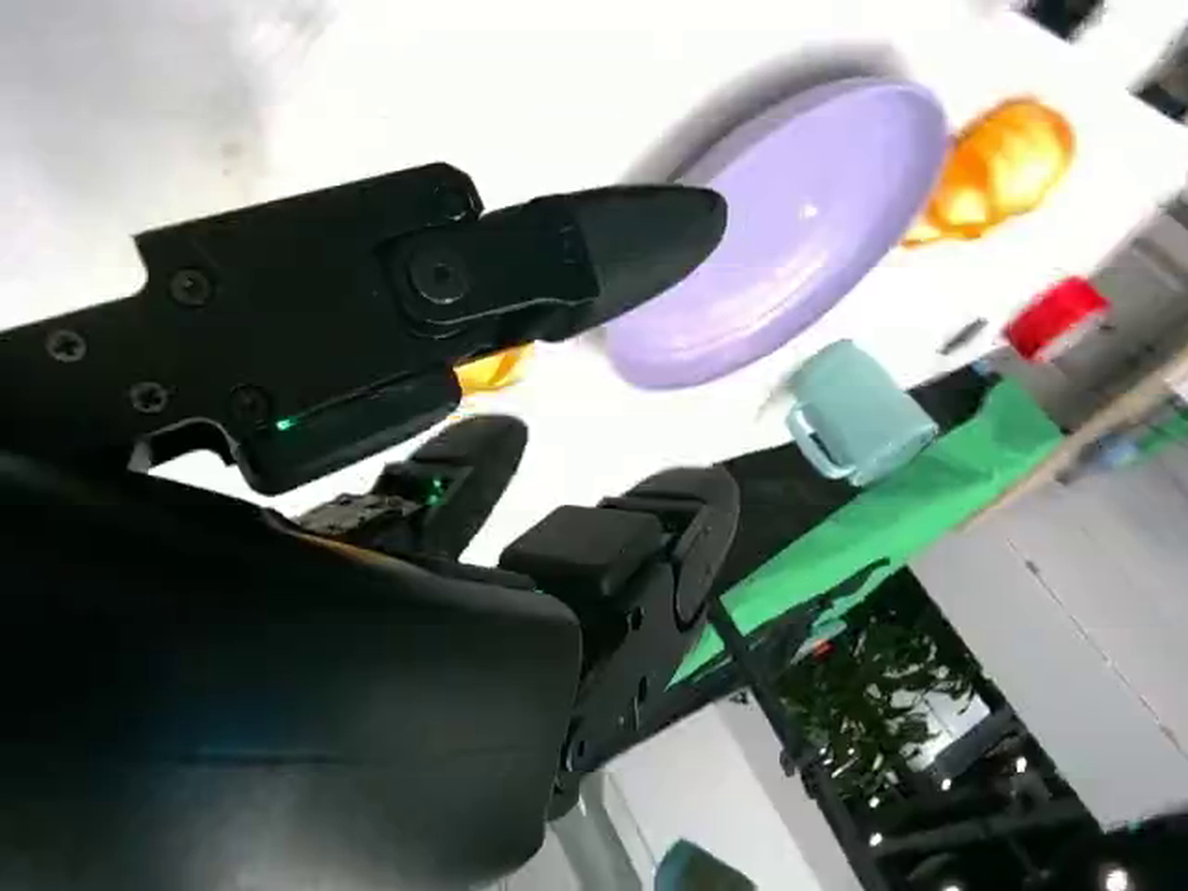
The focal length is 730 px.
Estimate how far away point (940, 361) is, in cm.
74.1
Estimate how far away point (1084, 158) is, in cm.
50.1
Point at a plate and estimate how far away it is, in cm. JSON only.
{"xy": [817, 223], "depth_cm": 38.9}
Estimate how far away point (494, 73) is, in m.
0.22
